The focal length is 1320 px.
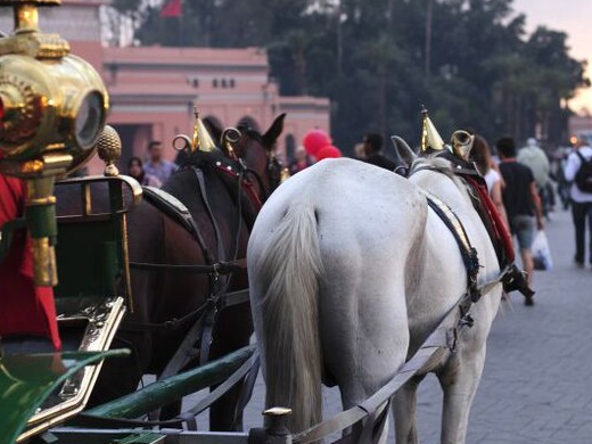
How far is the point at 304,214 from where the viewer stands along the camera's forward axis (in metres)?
4.45

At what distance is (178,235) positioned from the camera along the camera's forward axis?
547cm

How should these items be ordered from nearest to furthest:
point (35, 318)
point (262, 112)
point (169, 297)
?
point (35, 318) → point (169, 297) → point (262, 112)

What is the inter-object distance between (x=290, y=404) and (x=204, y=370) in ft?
1.55

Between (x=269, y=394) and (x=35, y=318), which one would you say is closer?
(x=35, y=318)

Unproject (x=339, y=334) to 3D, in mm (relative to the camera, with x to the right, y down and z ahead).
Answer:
(149, 380, 4495)

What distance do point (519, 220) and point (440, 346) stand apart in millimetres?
9177

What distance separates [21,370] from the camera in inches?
122

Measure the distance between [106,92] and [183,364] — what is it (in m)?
2.37

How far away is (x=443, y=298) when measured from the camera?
497 centimetres

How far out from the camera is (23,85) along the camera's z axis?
275 cm

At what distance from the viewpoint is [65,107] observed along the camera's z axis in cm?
280

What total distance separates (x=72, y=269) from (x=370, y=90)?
205ft

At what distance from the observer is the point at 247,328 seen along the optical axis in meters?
5.88

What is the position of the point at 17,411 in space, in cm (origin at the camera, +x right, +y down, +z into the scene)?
(-61, 41, 291)

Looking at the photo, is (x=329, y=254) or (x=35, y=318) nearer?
(x=35, y=318)

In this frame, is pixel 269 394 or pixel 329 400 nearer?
pixel 269 394

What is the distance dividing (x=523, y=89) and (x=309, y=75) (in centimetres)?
1750

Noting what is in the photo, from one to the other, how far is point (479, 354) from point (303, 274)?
1199 millimetres

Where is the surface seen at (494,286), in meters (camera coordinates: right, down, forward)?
(0.83, 0.27, 5.50)

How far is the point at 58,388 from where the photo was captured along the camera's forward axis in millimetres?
3580

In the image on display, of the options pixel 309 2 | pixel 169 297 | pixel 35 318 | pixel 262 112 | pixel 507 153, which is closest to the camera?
pixel 35 318

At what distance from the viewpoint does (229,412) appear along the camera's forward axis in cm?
529
